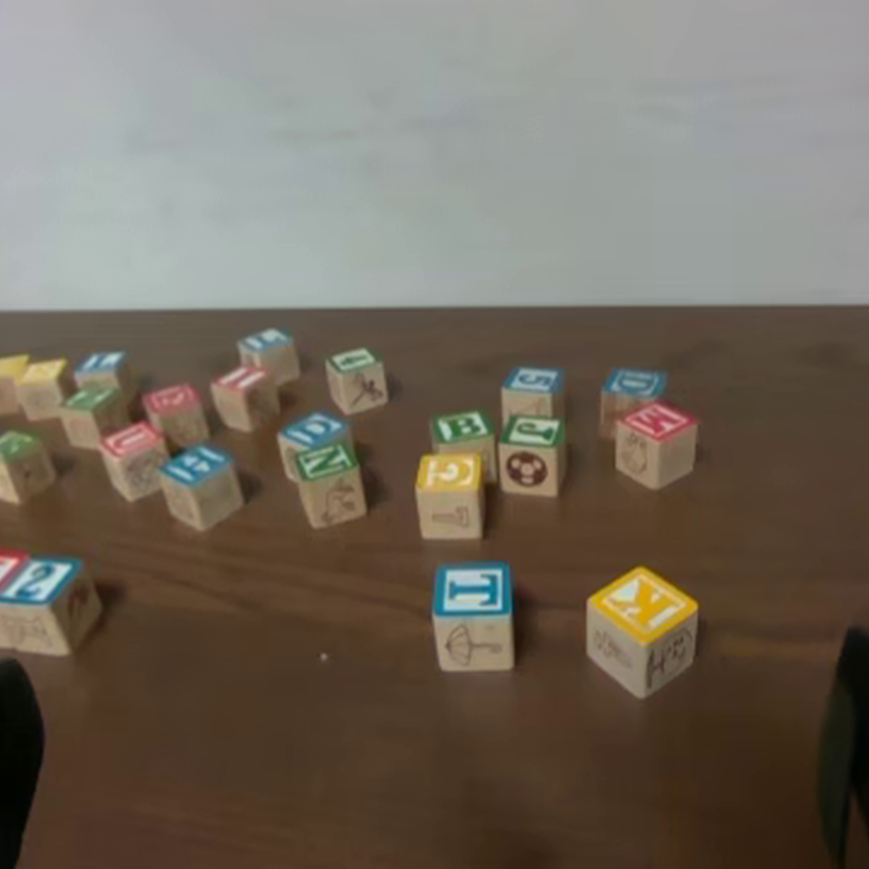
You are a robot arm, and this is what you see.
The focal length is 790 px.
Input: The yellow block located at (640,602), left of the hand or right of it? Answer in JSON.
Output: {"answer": "right"}
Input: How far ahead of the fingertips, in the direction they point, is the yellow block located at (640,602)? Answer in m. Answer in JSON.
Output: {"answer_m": 0.170}
